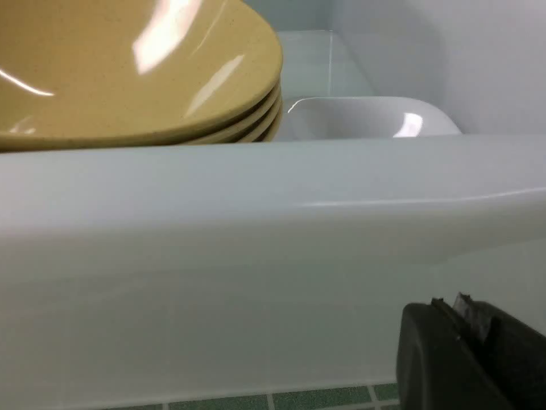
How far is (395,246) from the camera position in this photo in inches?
5.69

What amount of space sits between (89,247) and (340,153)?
0.071 m

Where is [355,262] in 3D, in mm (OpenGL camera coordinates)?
(24, -17, -150)

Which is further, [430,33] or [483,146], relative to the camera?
[430,33]

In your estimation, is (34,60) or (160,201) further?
(34,60)

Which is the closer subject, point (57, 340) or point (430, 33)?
point (57, 340)

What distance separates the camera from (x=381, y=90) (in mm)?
500

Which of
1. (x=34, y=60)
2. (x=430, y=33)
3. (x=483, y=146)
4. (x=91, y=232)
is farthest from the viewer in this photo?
(x=430, y=33)

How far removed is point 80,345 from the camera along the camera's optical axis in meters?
0.169

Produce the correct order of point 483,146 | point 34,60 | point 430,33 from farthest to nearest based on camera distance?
point 430,33 > point 34,60 > point 483,146

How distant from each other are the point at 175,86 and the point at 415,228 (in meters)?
0.222

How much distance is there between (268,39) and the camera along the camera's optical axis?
279mm

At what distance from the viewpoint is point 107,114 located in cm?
31.6

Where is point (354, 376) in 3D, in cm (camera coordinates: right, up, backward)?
(3.7, -7.9, -23.8)

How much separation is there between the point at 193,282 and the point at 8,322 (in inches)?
2.22

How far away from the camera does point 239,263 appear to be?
0.142 m

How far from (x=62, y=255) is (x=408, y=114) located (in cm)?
27.3

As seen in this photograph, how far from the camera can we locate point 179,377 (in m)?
0.208

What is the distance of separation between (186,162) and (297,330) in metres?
0.083

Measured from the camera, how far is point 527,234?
150 mm

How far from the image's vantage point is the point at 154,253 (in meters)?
0.132

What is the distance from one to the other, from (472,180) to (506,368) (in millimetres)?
65

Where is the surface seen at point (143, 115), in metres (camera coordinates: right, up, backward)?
(-0.081, 0.056, -0.317)
